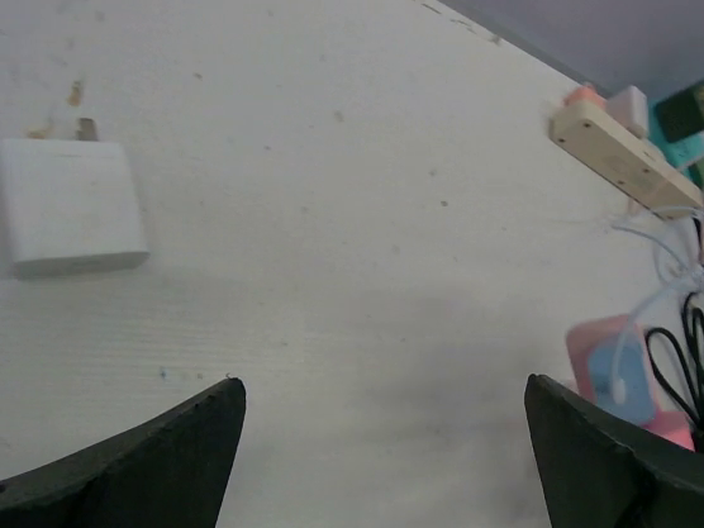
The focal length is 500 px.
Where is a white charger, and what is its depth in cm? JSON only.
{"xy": [69, 195], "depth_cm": 21.8}
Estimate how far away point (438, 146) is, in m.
0.417
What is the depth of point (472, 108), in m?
0.456
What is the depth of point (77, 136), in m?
0.253
